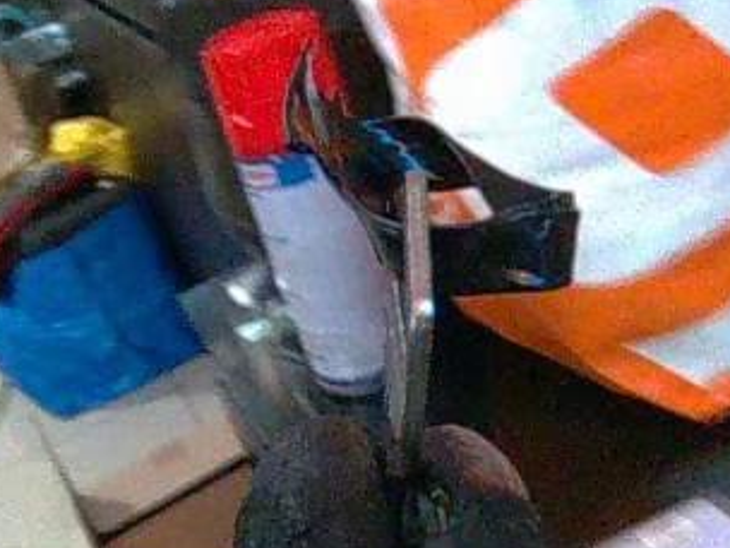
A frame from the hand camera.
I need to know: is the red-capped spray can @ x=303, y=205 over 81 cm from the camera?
No
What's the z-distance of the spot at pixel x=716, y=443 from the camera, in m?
0.442 m
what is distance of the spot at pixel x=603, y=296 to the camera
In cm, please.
38.7 cm
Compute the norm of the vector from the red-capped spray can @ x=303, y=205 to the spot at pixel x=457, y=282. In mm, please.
350 mm
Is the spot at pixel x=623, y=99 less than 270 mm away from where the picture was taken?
No
